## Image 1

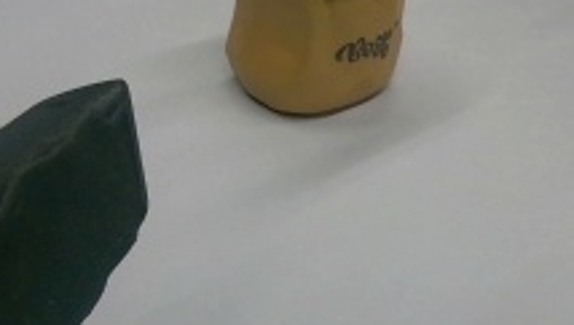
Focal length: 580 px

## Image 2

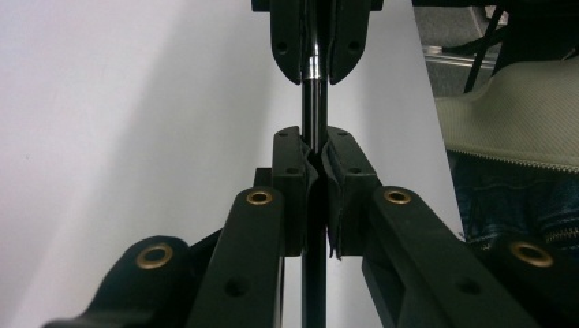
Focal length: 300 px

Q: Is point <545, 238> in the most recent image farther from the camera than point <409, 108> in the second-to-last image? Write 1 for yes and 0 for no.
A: 0
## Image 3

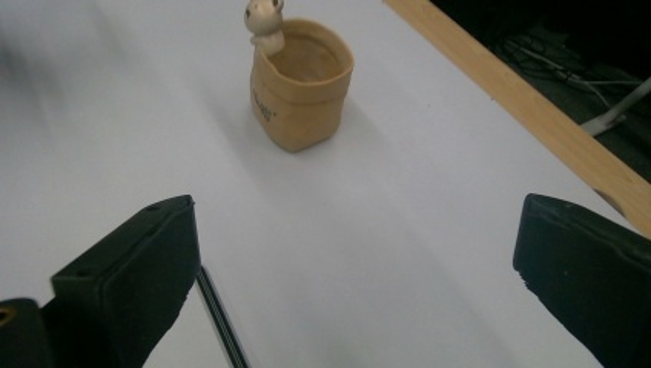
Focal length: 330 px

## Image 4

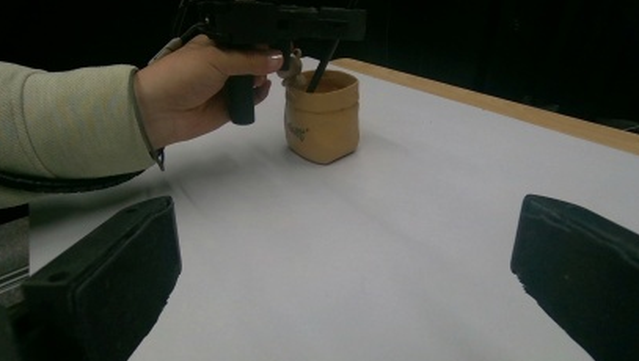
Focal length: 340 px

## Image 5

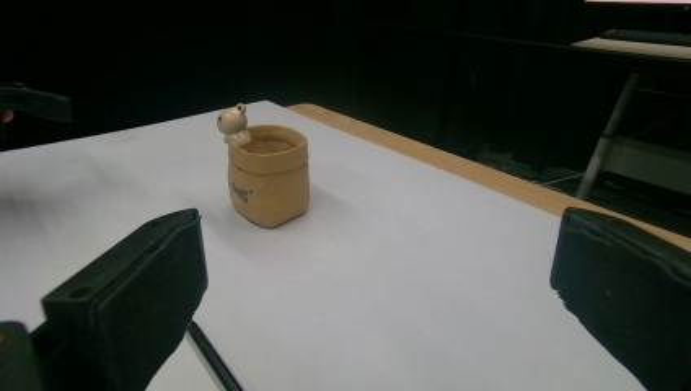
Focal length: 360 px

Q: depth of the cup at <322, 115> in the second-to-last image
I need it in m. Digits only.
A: 0.328
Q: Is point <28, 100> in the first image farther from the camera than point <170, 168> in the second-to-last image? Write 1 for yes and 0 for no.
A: 0
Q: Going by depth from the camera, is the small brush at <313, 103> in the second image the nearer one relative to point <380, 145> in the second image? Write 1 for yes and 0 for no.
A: 1
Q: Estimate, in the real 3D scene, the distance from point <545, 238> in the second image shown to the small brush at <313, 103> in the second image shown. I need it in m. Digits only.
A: 0.189
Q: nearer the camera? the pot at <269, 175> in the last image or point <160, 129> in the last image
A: pot at <269, 175> in the last image
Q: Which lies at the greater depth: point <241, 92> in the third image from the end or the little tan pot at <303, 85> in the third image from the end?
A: point <241, 92> in the third image from the end
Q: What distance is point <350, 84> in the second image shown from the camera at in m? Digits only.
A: 0.224
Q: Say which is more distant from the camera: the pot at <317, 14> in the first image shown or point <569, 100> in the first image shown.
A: point <569, 100> in the first image shown
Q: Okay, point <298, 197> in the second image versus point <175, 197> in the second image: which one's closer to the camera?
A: point <298, 197> in the second image
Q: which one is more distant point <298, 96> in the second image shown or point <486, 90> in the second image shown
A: point <486, 90> in the second image shown
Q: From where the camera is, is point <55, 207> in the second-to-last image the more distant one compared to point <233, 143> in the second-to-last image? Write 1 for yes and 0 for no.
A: 0
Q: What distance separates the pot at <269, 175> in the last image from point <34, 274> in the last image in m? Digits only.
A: 0.197
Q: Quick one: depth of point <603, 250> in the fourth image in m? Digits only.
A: 0.064
